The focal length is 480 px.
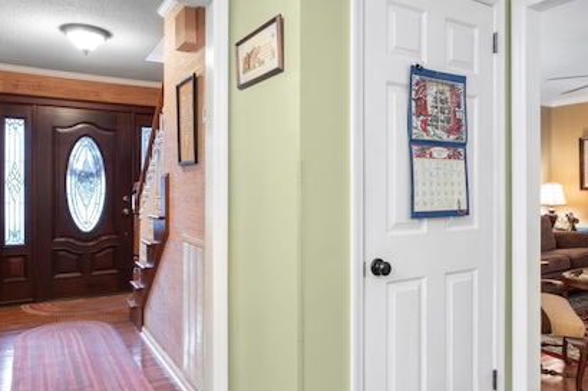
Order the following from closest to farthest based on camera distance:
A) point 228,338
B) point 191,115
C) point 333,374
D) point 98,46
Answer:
point 333,374 < point 228,338 < point 191,115 < point 98,46

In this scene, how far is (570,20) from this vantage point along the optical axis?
3.57 metres

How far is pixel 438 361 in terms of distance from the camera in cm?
200

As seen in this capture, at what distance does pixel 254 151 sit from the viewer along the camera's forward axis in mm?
1979

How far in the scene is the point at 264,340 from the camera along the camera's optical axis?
1.93 meters

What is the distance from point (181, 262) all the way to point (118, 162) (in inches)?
119

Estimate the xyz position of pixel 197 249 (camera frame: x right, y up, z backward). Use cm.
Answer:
(-54, -31, -271)

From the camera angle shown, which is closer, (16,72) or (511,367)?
(511,367)

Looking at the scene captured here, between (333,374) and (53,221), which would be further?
(53,221)

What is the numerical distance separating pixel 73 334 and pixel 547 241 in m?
4.95

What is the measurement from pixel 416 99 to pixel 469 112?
0.35 m

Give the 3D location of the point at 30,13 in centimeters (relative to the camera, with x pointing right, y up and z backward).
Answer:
(-191, 133, -356)

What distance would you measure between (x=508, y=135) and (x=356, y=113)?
2.98 ft

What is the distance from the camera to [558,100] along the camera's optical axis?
649 cm

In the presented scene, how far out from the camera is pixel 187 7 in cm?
270

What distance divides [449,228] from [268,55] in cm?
105

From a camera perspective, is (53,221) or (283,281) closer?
(283,281)

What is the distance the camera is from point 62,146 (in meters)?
5.34

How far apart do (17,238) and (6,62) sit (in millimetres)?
1816

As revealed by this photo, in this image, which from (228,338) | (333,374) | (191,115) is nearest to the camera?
(333,374)

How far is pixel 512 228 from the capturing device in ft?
7.31

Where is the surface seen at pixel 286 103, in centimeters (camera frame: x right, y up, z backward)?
(-3, 34, -175)

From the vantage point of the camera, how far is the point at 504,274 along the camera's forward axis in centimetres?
221
